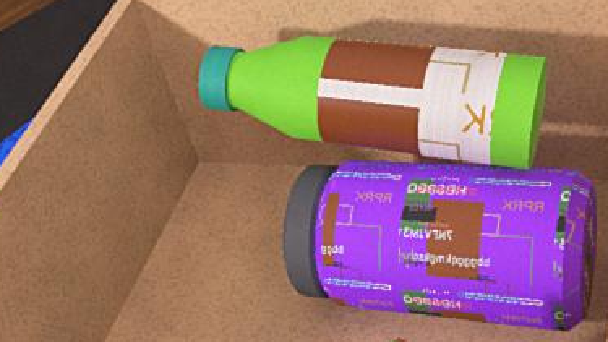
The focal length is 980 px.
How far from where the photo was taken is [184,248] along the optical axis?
1.717 ft

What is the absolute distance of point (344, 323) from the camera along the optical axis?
463mm

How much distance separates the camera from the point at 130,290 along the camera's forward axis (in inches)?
19.99

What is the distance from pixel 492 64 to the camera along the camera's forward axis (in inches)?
16.08

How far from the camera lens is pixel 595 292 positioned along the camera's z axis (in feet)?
1.47

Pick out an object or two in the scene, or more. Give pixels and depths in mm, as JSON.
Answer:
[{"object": "bottle", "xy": [386, 96], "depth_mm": 413}, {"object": "jar", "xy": [446, 240], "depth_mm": 408}]

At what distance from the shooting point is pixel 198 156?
0.57 meters

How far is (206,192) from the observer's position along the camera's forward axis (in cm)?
55.3
